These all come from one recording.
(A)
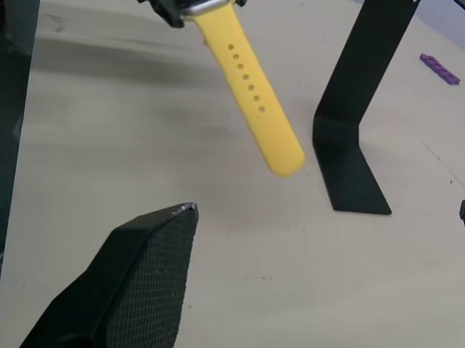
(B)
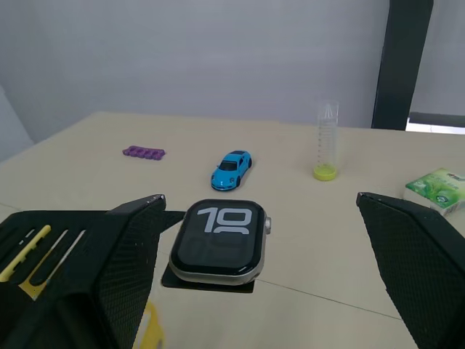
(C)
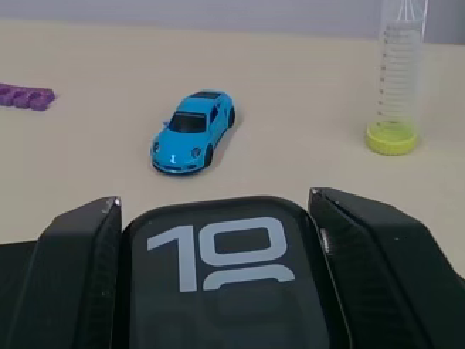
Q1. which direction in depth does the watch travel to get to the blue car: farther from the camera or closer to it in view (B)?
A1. farther

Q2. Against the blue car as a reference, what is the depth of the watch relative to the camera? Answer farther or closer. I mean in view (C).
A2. closer

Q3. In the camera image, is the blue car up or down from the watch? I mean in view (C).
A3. up

